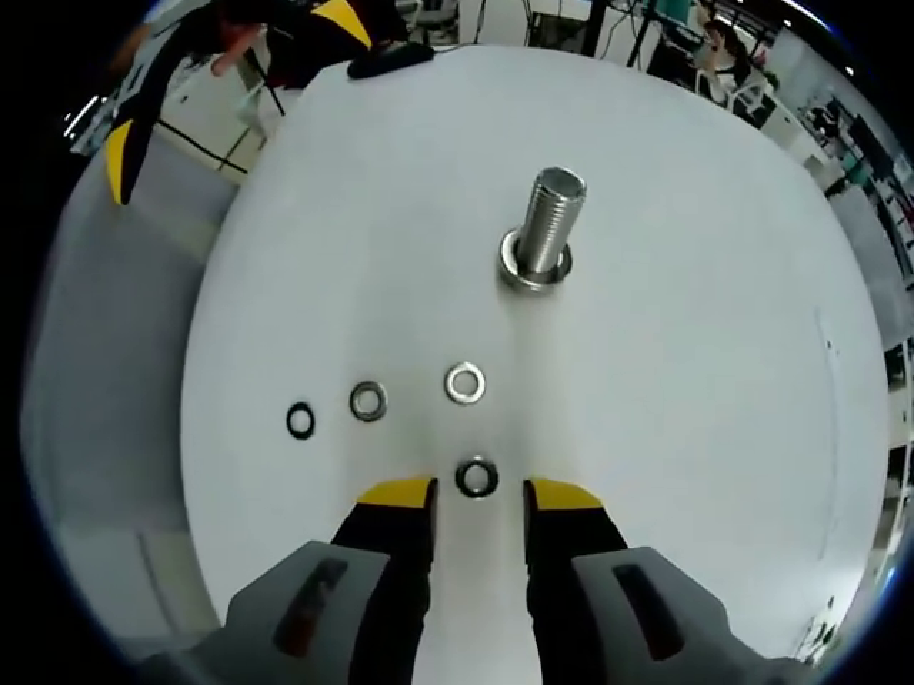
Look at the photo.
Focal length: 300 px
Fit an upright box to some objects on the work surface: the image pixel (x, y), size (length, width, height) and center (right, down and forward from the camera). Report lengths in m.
1. silver metal bolt: [536, 256], [0.034, 0.028, 0.066], [0.034, -0.043, 0.122] m

